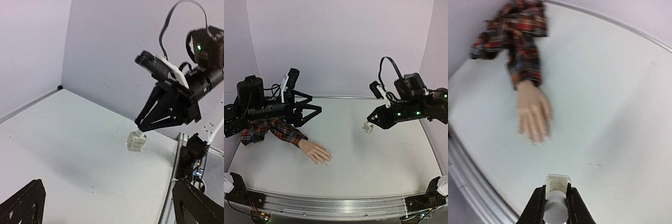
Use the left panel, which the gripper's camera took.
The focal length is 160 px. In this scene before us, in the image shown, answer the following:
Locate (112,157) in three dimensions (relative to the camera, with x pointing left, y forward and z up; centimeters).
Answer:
(-0.1, 57.7, -16.9)

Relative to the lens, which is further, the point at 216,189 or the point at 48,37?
the point at 48,37

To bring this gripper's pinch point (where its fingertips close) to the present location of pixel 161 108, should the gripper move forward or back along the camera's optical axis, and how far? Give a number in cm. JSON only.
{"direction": "forward", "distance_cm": 16.0}

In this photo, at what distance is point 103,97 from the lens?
862 mm

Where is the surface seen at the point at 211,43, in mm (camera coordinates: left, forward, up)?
(-160, 202, 108)

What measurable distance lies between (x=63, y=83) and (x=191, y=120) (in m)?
0.840

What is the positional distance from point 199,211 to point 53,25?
2.740 ft

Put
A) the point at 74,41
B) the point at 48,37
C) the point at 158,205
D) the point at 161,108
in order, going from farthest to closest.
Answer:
the point at 74,41 > the point at 48,37 > the point at 158,205 > the point at 161,108

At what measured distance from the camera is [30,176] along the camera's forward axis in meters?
0.426

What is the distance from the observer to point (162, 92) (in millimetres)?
271

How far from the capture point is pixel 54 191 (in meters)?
0.411

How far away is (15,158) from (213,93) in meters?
0.830

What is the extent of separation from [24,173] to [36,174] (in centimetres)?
3.8

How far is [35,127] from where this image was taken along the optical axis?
61.1cm

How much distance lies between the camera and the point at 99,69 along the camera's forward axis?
0.799 m

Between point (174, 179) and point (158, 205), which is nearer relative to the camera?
point (158, 205)

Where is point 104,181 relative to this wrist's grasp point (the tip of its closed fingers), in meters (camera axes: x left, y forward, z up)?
(0.023, 0.388, -0.176)

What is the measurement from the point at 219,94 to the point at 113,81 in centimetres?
51.9

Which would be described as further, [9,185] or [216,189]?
[216,189]

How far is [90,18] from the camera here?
690 mm

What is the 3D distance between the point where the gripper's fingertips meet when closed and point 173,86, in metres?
0.204

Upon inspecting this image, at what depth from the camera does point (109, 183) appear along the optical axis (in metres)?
0.480

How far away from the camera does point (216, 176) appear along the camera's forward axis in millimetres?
568

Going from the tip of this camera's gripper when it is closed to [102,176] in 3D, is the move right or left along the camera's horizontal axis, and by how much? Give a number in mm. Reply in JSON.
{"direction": "left", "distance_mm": 31}

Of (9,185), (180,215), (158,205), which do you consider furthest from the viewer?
(158,205)

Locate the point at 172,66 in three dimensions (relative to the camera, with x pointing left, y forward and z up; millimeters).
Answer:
(-92, 224, 69)

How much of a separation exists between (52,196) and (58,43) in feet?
2.365
